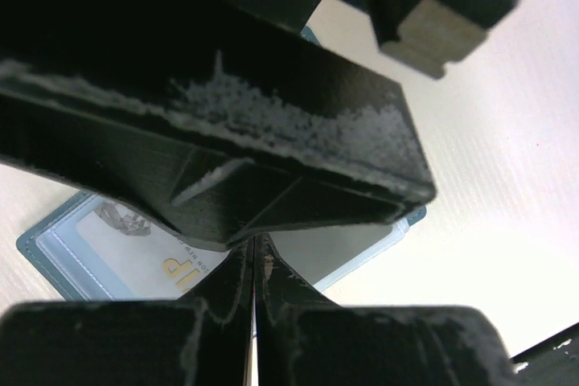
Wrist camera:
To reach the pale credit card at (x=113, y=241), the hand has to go left.
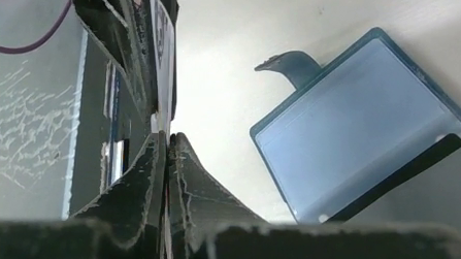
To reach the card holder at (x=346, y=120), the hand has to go right.
